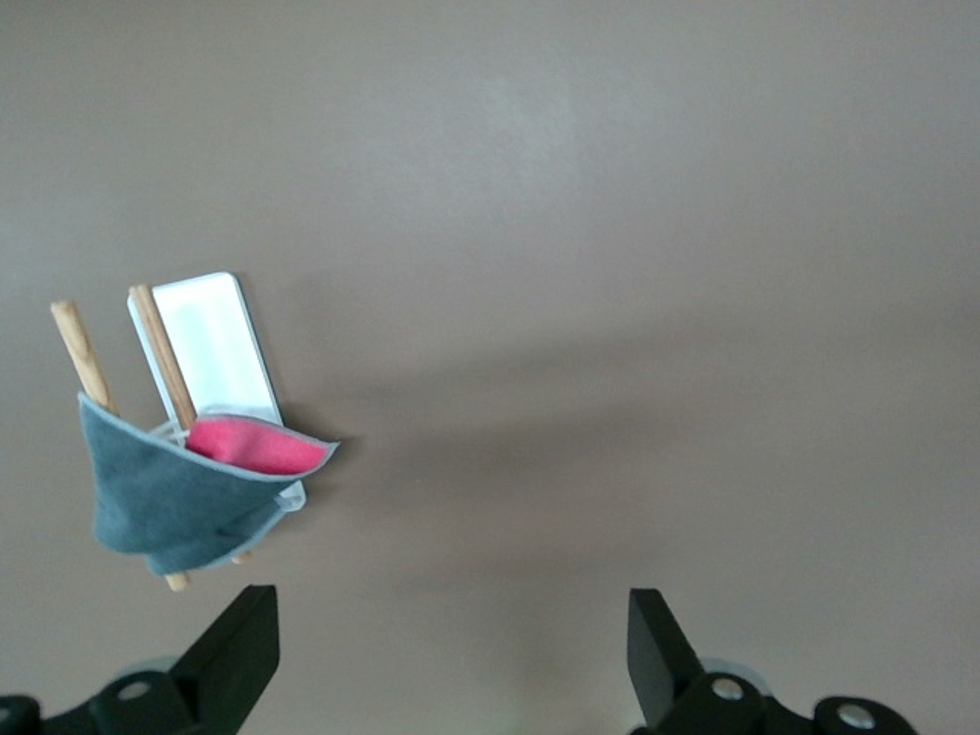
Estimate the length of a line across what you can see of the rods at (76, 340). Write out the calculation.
Physical size: about 8.5 cm
Edge pixels: (59, 301), (106, 409)
Size in pixels = sqrt((106 - 59)^2 + (409 - 301)^2) = 118 px
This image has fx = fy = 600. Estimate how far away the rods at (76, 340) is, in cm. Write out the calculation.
Distance = focal length * physical size / size in pixels = 600 * 8.5 / 118 = 43.2 cm
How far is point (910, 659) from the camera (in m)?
0.605
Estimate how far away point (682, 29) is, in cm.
47.2
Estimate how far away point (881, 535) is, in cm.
57.2
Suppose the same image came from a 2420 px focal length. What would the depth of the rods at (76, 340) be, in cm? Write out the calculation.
Distance = focal length * physical size / size in pixels = 2420 * 8.5 / 118 = 174.3 cm
